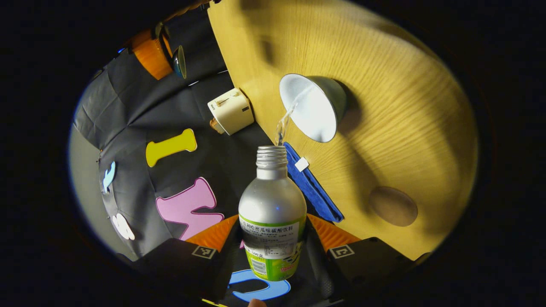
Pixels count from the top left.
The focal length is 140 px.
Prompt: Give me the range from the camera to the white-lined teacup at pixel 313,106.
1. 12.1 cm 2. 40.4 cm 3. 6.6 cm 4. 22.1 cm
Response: 1. 12.1 cm

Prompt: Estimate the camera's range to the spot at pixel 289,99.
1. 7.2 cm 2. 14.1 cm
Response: 2. 14.1 cm

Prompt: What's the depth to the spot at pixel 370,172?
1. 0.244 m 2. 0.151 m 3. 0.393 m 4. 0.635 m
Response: 2. 0.151 m

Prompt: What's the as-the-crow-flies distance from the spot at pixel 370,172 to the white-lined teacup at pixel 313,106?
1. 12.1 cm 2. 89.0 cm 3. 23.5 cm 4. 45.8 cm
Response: 1. 12.1 cm

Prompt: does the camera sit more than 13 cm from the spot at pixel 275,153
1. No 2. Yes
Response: 1. No

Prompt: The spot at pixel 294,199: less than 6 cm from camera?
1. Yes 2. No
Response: 2. No

